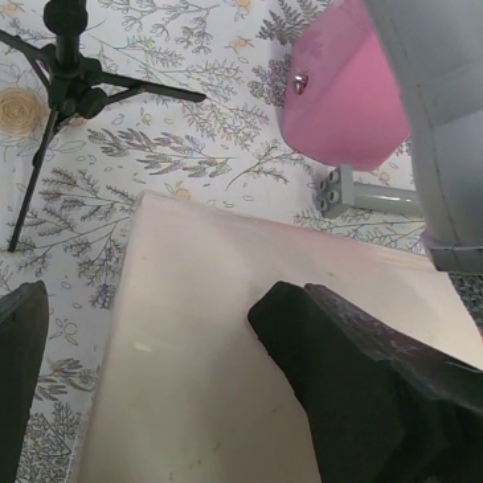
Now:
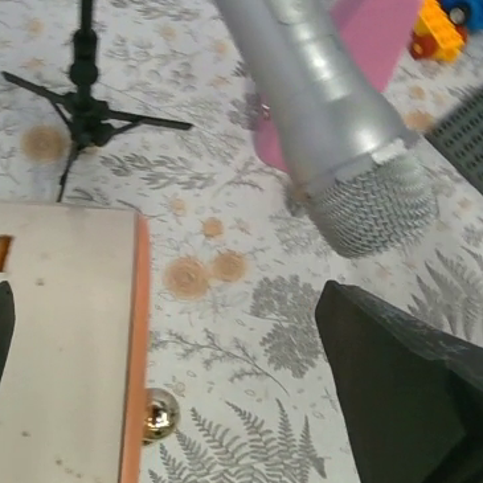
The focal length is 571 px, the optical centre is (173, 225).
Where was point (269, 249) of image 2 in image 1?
[291, 256]
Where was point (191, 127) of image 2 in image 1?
[203, 99]
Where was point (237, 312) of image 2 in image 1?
hidden
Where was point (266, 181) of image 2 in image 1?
[292, 171]
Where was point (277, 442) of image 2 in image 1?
out of view
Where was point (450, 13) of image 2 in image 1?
out of view
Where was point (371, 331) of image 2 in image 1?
on the gripper
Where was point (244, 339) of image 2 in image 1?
hidden
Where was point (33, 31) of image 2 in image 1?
out of view
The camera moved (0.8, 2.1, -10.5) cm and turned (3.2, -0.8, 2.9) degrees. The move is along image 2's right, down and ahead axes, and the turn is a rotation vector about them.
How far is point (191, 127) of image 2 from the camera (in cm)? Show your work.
Match in image 1: (203, 99)
Lens distortion: small
Corrected for the turn = (203, 99) rotated by (-3.2, 0.8, -2.9) degrees = (205, 130)
Disparity in x = 205 − 191 = 14 px
Pixels from centre = 205 − 173 = 32 px
Depth = (focal length × move right − pixels from centre × move ahead) / disparity = (571 × 0.8 − 32 × (-10.5)) / 14 = (456.8 − (-336)) / 14 = 792.8 / 14 = 56.6 cm
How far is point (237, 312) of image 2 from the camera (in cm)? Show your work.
Match in image 1: hidden, so can't triangulate
Depth by eye ≈ 49.6 cm
